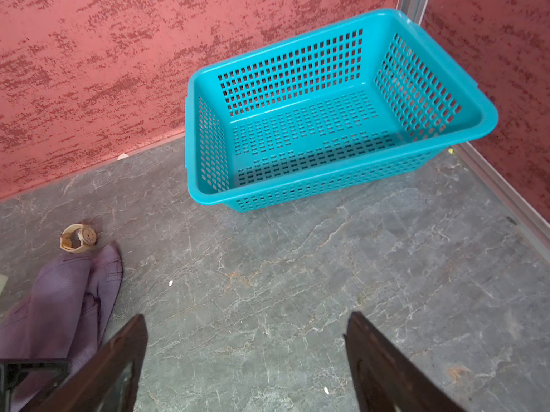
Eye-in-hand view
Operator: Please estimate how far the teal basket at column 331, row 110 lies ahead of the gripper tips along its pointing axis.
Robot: ~39.2 cm
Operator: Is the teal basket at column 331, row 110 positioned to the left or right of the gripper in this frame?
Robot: right
